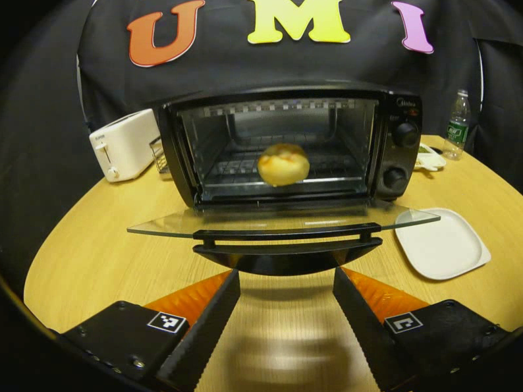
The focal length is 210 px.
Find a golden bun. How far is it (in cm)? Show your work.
Location: (284, 164)
Opposite edges: (257, 170), (307, 159)
Apparent size = sqrt((307 - 257)^2 + (170 - 159)^2) = 51 px
Actual size: about 6.2 cm
Distance = focal length * actual size / apparent size = 210 * 6.2 / 51 = 25.5 cm
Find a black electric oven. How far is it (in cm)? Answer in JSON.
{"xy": [398, 140], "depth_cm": 21.8}
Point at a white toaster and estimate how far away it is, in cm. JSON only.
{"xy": [126, 142], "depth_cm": 34.3}
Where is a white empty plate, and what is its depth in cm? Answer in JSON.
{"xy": [440, 243], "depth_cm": 21.8}
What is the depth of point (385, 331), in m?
0.061
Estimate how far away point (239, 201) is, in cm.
28.8
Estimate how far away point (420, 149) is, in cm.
42.7
